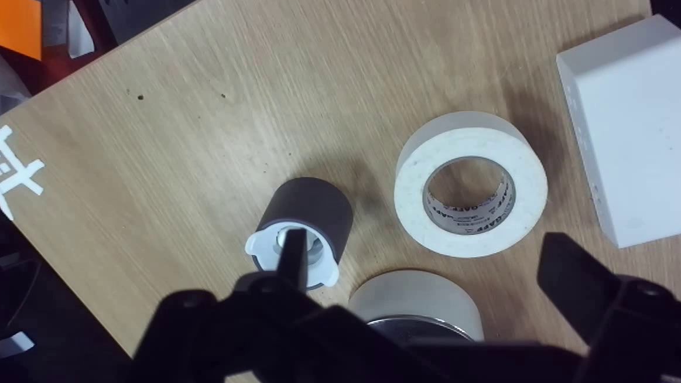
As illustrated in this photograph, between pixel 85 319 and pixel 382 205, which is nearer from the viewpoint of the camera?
pixel 382 205

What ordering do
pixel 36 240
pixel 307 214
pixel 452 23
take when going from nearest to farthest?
pixel 452 23 < pixel 307 214 < pixel 36 240

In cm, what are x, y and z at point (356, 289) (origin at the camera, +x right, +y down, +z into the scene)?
(2.0, 12.1, 53.2)

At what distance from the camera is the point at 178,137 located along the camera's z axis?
0.475 m

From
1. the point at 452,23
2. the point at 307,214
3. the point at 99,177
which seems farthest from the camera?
the point at 99,177

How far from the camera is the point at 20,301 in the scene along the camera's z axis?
1.230m

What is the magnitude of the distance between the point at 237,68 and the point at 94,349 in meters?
1.902

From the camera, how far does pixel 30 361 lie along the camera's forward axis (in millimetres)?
1976

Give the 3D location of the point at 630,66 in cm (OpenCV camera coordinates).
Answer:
(21.1, -9.1, 31.0)

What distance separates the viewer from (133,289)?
0.596m

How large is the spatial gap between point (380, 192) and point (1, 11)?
0.577 meters

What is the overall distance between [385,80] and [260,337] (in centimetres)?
33.6

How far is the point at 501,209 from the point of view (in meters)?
0.406

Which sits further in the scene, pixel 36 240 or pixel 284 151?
pixel 36 240

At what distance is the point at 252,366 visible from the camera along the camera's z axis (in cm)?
11.6

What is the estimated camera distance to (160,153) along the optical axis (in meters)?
0.488

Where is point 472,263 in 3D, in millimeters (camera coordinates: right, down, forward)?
(150, 82, 486)

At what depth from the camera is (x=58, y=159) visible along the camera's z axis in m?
0.516

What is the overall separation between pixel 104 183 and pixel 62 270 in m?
0.179

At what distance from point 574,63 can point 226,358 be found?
347 mm

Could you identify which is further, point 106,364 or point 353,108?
point 106,364

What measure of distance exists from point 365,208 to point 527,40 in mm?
227

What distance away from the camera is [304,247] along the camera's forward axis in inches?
5.58
